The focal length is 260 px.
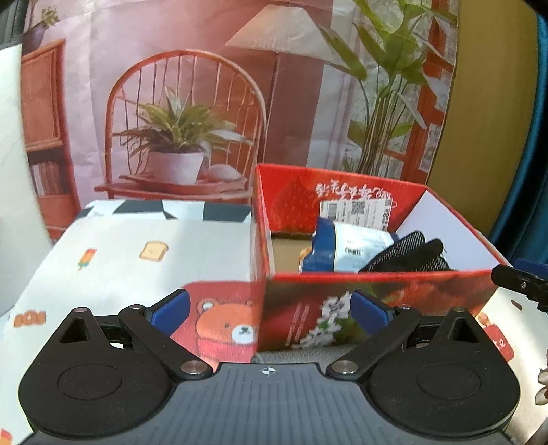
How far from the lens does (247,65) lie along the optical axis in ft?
1.56

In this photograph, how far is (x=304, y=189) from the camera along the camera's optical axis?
376 mm

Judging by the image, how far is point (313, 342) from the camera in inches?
8.81

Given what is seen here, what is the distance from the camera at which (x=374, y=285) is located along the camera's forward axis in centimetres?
18.4

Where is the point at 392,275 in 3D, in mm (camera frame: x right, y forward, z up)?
(97, 182, -35)

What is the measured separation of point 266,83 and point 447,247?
483 mm

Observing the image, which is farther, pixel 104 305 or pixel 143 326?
pixel 104 305

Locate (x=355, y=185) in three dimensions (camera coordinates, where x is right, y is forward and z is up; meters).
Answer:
(0.134, 0.377, 0.069)

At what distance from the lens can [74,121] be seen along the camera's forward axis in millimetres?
479

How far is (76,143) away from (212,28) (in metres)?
0.45

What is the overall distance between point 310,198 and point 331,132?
28.8 centimetres

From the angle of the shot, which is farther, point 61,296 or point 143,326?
point 61,296

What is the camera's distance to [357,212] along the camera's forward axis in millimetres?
400

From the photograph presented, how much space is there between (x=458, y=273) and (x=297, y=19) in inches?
22.14

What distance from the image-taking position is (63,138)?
1.623 ft

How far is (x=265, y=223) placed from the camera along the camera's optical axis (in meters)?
0.23

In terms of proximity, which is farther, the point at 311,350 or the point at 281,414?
the point at 311,350

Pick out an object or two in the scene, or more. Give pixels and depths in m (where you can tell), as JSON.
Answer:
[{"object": "printed backdrop", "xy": [212, 68], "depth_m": 0.471}, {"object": "red wire chair", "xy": [186, 120]}, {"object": "white tablecloth", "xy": [137, 260], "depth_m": 0.347}, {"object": "potted plant", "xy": [176, 151], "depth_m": 0.575}]
